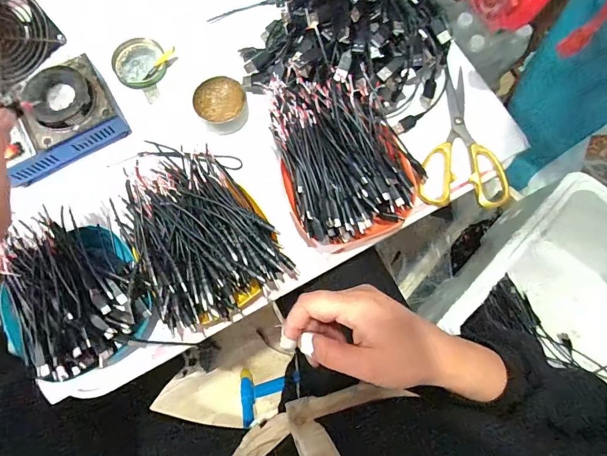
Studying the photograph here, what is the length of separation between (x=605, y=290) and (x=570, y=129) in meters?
0.320

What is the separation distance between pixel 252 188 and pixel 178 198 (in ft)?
0.305

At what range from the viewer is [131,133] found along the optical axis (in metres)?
0.450

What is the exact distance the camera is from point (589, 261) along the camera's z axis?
2.398 feet

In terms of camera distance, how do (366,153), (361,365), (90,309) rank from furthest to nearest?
(366,153), (90,309), (361,365)

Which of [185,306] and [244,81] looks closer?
[185,306]

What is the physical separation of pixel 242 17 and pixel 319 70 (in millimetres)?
165

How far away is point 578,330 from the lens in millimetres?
728

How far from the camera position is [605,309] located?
73.2 centimetres

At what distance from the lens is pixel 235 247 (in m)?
0.364

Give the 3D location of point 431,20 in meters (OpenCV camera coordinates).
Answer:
(0.155, -0.253, 0.453)

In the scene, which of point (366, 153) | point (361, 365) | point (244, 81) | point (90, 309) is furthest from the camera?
point (244, 81)

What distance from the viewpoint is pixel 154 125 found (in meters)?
0.454

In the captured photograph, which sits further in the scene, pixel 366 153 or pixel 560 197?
pixel 560 197

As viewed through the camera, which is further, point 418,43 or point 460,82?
point 460,82

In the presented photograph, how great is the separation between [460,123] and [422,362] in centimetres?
29.9

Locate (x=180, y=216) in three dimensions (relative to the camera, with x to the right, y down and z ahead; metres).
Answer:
(-0.121, -0.012, 0.365)

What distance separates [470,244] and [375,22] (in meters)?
0.517

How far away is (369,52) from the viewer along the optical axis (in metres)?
0.411

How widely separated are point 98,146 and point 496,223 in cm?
72.1

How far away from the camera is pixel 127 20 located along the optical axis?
49.4 centimetres

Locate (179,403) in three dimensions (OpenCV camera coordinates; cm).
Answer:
(-28.5, 40.2, 86.1)

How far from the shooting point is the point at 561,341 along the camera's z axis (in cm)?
72.9
